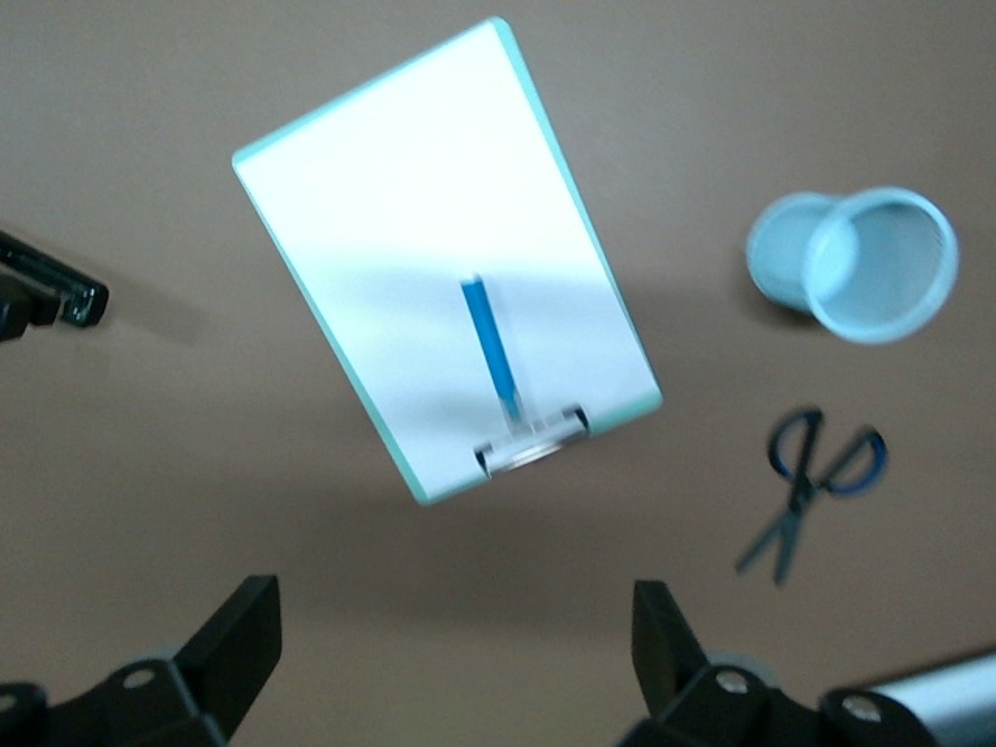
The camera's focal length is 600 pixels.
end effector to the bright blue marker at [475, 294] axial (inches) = 12
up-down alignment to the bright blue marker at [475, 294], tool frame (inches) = up: 3
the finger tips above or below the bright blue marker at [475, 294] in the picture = below
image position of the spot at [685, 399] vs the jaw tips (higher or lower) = higher
